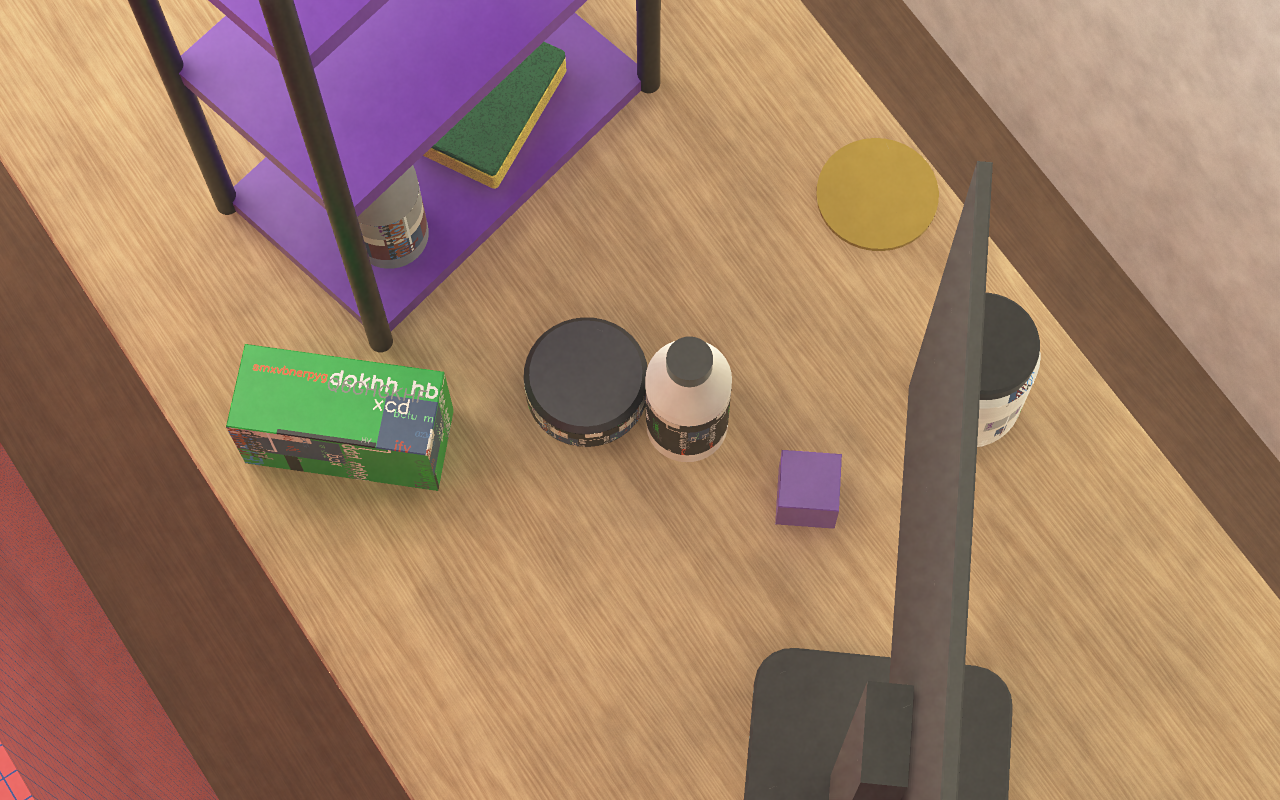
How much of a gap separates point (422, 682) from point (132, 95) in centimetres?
49.1

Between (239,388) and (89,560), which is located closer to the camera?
(239,388)

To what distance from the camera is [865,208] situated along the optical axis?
63.53 inches

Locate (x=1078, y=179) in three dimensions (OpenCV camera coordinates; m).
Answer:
(0.434, -0.218, 2.244)

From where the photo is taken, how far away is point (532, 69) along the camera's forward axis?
5.283 feet

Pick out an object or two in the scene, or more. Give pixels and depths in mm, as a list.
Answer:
- box (341, 417): 1485 mm
- bottle (688, 399): 1462 mm

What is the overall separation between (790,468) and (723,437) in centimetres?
6.2

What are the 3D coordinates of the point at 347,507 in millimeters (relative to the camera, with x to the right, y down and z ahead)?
(-199, 73, 1544)

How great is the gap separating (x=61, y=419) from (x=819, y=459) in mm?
989

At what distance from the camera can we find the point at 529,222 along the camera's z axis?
161.6 cm

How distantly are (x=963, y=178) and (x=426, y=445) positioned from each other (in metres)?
0.986

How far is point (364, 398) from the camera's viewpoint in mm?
1489

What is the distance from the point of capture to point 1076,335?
88.46 inches

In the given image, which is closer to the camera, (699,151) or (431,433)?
(431,433)

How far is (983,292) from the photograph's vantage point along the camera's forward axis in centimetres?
113.1

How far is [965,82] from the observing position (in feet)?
7.691

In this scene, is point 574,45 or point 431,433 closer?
point 431,433

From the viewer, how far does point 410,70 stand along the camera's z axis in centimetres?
142.6
